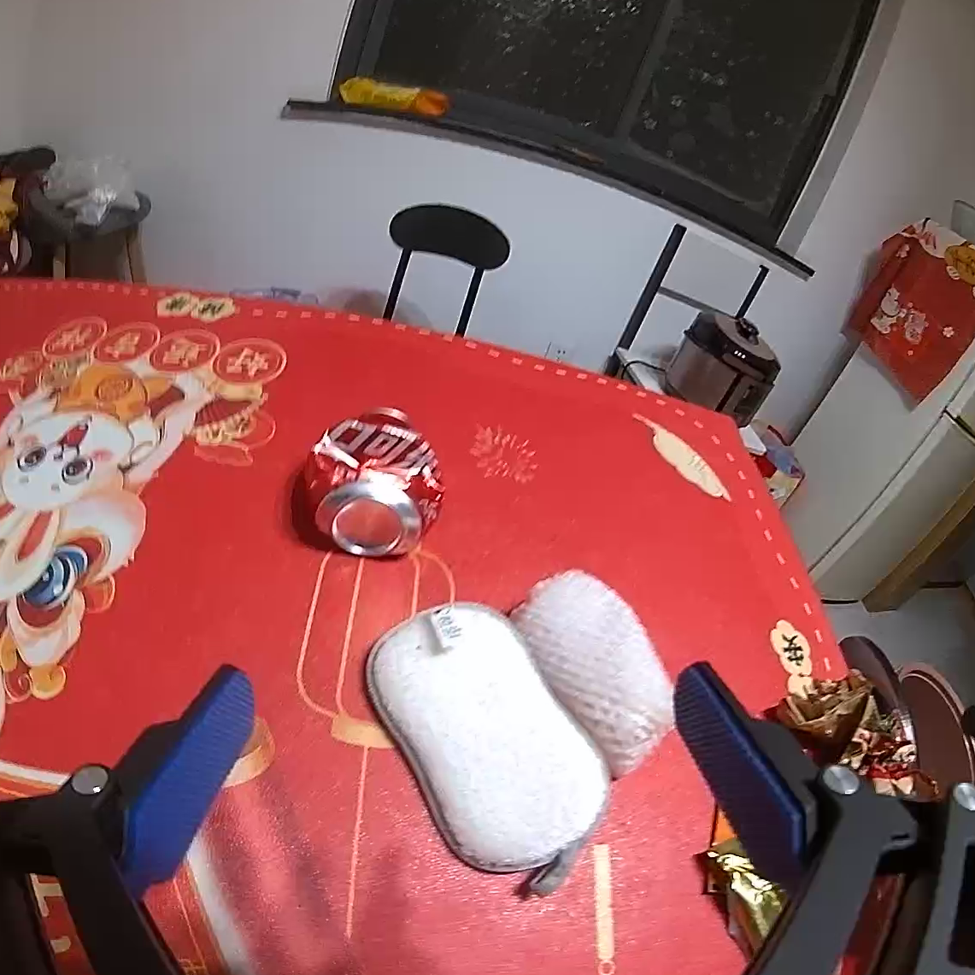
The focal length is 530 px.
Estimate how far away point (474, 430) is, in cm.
47.7
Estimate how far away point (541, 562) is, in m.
0.39
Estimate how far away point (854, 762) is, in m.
0.28
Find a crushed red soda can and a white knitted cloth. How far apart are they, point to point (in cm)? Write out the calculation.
Crushed red soda can: pixel (372, 483), depth ≈ 31.7 cm
White knitted cloth: pixel (591, 649), depth ≈ 29.0 cm
Gap across the image ≈ 16.1 cm
Depth gap = 31.7 - 29.0 = 2.7 cm
Total distance = sqrt(gap across the image^2 + depth gap^2) = sqrt(16.1^2 + 2.7^2) = 16.3 cm
